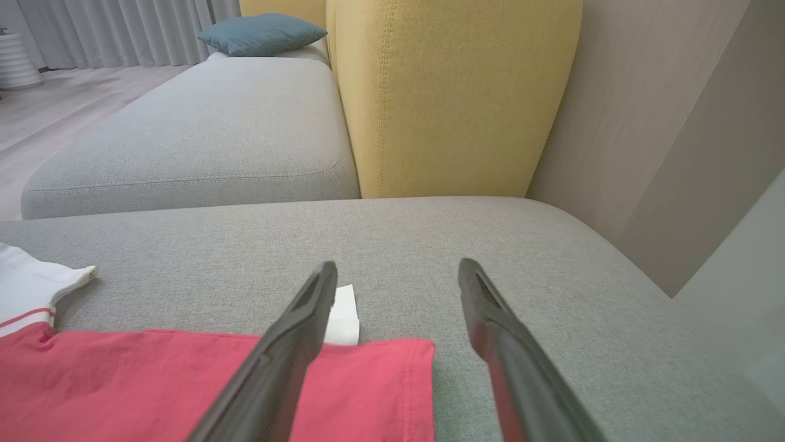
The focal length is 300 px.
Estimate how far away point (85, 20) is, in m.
2.54
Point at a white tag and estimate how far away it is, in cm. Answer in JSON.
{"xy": [343, 323], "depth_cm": 22.1}
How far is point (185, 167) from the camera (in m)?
0.48
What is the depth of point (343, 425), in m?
0.16
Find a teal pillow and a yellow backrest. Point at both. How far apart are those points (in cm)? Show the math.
Teal pillow: pixel (260, 33), depth: about 129.7 cm
Yellow backrest: pixel (453, 93), depth: about 40.8 cm
Gap across the image: about 97.9 cm
Depth gap = 129.7 - 40.8 = 88.9 cm
Total distance = sqrt(gap across the image^2 + depth gap^2) = sqrt(97.9^2 + 88.9^2) = 132.2 cm
